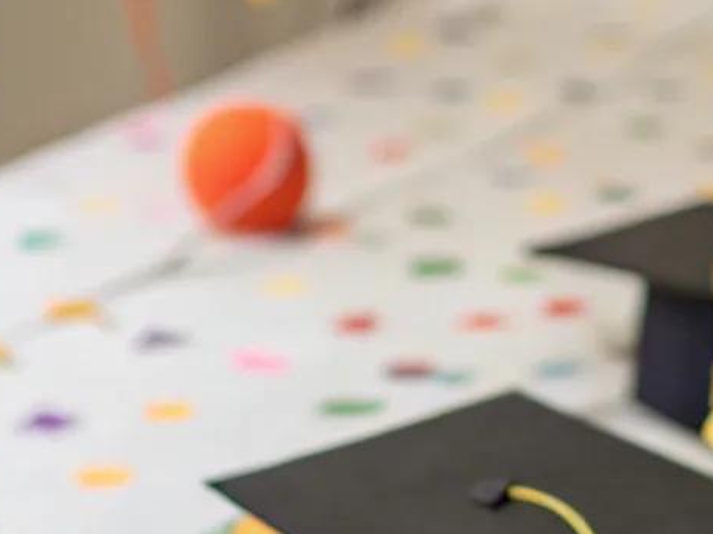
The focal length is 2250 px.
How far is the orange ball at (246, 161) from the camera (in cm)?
158.6
